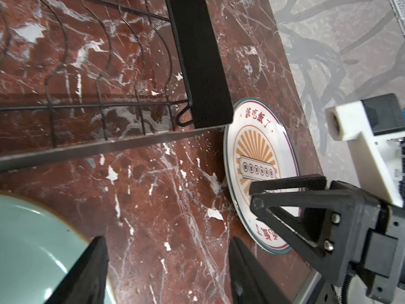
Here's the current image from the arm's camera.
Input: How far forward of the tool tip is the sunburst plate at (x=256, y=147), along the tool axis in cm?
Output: about 23 centimetres
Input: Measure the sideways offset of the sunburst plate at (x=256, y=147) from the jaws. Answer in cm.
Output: 13 centimetres to the right
